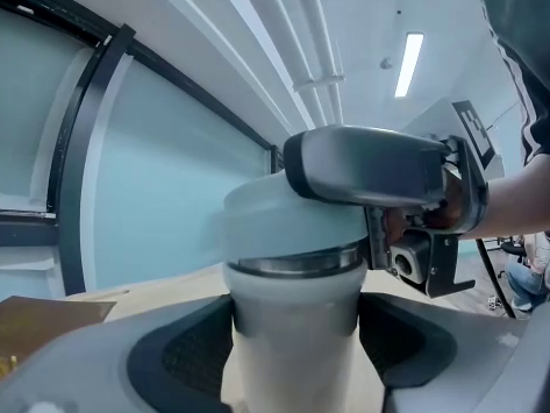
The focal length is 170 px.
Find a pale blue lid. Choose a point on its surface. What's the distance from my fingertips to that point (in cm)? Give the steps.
Where the fingertips would meet: pixel (306, 293), depth ~ 11.0 cm
Pale blue lid: pixel (269, 220), depth ~ 5.2 cm
Ahead = object depth - fingertip depth = 5.2 - 11.0 = -5.8 cm
Right of the fingertips ~ -1.6 cm
Down from the fingertips ~ -5.1 cm
Straight-line distance = sqrt(ahead**2 + right**2 + down**2) = sqrt((-5.8)**2 + (-1.6)**2 + (-5.1)**2) = 7.9 cm
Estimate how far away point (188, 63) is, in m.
0.735
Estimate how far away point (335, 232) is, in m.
0.063
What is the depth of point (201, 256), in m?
1.060
